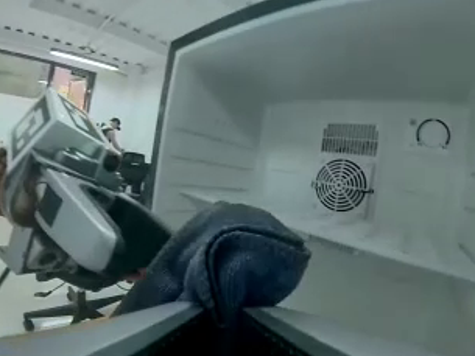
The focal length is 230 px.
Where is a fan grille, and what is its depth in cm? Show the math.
Pixel: (340, 182)
Edge pixels: (322, 204), (360, 166)
Size in pixels = sqrt((360 - 322)**2 + (204 - 166)**2) = 54 px
Real size ~ 8.1 cm
Depth = focal length * real size / size in pixels = 230 * 8.1 / 54 = 34.5 cm
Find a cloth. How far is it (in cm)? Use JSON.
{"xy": [232, 257], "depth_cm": 10.1}
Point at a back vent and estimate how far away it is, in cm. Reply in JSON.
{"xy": [340, 139], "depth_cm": 35.2}
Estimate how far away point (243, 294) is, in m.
0.098
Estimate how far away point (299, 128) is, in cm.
40.3
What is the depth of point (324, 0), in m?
0.160
